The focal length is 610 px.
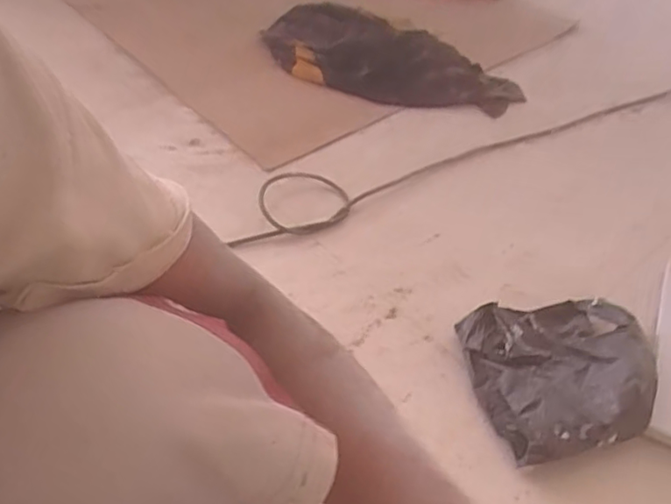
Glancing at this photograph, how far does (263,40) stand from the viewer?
1337 mm

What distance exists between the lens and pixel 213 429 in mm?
235

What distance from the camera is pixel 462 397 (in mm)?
730

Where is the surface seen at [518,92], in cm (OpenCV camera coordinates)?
(34.6, -30.2, 115.6)

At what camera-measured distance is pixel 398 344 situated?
797 mm

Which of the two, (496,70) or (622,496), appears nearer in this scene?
(622,496)

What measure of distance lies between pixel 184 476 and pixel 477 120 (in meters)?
1.028

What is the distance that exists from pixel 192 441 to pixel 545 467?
545mm

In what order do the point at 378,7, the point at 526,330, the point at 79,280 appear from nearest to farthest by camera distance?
the point at 79,280 → the point at 526,330 → the point at 378,7

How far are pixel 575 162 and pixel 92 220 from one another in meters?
0.974

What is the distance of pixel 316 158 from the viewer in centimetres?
102.9

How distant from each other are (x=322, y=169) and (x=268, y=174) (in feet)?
0.311

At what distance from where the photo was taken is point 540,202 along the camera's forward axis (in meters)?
1.005

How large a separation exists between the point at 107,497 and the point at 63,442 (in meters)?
0.026

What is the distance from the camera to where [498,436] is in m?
0.686

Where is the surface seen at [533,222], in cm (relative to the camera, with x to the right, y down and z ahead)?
(31.7, -4.8, 97.2)

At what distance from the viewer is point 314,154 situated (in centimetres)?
103.1

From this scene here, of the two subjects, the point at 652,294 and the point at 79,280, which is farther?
the point at 652,294

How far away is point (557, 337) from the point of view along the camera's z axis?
78.4cm

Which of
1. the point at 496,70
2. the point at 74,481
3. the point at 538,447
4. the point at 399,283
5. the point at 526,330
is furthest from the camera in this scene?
the point at 496,70

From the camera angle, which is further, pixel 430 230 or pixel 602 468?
pixel 430 230

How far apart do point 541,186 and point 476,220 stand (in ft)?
0.486

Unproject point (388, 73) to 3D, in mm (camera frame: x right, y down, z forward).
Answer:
(102, -342, 1171)
